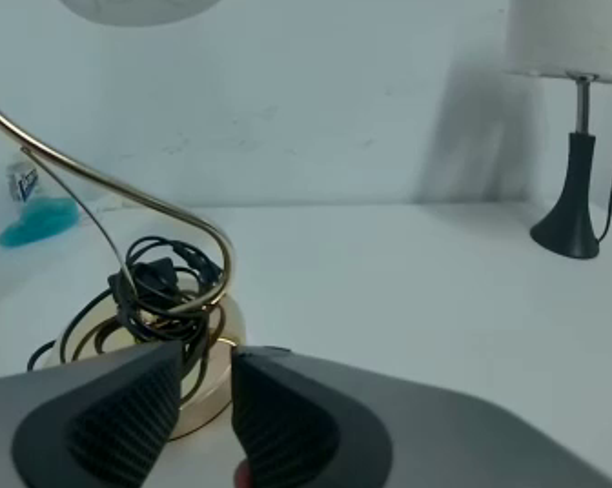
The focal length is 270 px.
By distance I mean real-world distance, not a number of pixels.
how far point (414, 108) from point (279, 193)

Approximately 265 mm

How far does the camera sit from point (339, 73)?

Approximately 400 mm

What's the depth of point (414, 108) in this frame?

Approximately 420 mm

How far is point (195, 188) from me, looking through this camera?

Approximately 495 mm

